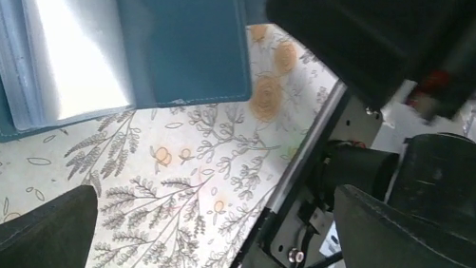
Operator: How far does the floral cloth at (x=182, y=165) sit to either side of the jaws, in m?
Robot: left by 0.026
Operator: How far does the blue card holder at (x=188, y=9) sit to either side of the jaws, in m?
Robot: left by 0.016
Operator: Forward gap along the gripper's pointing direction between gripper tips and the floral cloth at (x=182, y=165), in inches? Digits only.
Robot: 3.6
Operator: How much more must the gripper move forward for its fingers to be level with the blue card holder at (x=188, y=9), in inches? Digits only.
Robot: 4.5
